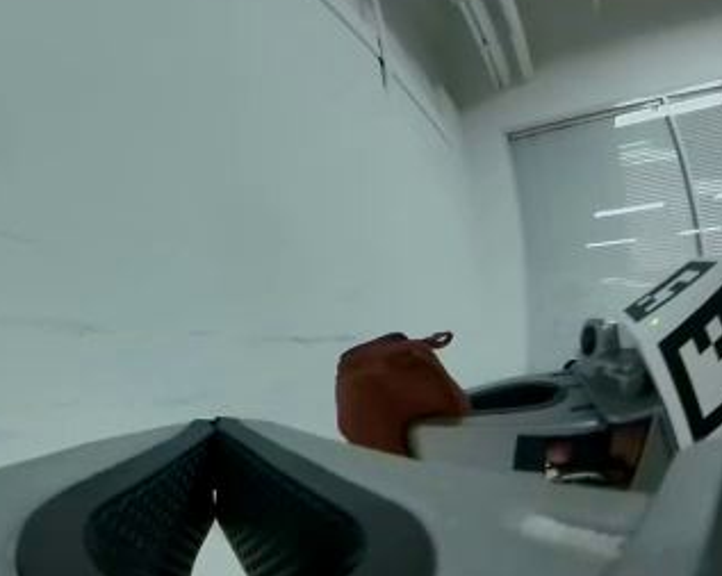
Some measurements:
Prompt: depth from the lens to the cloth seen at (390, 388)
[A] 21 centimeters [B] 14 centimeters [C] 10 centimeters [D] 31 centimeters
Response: [A]

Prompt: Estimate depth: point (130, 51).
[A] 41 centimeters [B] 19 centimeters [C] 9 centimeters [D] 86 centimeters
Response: [A]

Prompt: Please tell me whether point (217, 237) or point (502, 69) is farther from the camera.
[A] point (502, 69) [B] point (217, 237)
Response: [A]

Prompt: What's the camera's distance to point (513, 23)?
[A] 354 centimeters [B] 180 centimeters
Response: [B]

